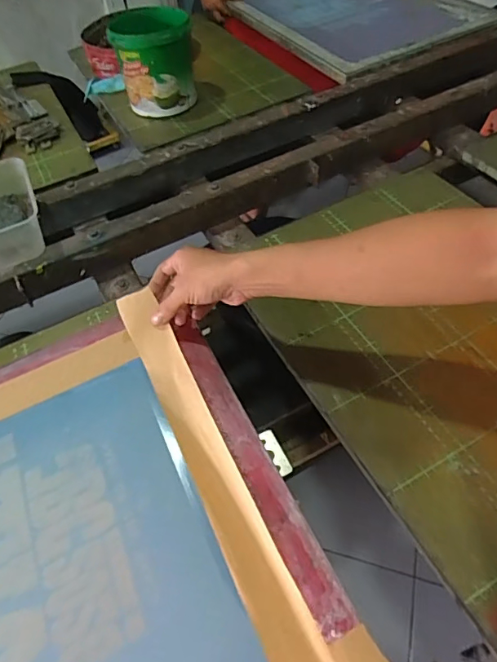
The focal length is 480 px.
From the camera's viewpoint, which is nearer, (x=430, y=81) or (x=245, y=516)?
(x=245, y=516)

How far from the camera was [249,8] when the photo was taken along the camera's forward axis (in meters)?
1.194

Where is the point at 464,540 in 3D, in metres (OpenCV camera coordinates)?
(0.198, 0.191, 0.466)

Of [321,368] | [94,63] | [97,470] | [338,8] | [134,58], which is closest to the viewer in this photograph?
[97,470]

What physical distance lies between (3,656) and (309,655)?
0.245 m

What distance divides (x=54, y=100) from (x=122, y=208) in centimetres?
40.1

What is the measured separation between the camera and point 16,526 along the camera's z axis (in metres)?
0.471

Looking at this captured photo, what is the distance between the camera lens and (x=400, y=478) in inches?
19.86

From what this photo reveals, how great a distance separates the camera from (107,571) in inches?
17.27

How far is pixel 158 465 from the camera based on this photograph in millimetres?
489

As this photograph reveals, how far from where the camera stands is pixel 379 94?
93.5cm

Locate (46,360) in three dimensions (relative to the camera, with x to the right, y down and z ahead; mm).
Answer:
(-243, 34, 579)

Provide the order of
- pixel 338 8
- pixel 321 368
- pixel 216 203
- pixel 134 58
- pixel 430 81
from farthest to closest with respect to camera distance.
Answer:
pixel 338 8 > pixel 430 81 > pixel 134 58 > pixel 216 203 > pixel 321 368

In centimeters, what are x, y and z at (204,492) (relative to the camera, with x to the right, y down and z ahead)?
(-4.2, 15.0, 47.0)

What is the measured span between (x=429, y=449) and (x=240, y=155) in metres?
0.605

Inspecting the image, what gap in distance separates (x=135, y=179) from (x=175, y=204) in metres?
0.130

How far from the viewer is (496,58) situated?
1.012m

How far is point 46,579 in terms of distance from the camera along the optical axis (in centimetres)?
44.0

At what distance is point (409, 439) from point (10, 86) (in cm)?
115.0

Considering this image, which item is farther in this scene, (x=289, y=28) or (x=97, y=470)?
(x=289, y=28)

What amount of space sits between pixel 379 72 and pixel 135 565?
0.943 m

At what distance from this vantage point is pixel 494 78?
87.8cm

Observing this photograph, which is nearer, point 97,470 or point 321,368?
point 97,470
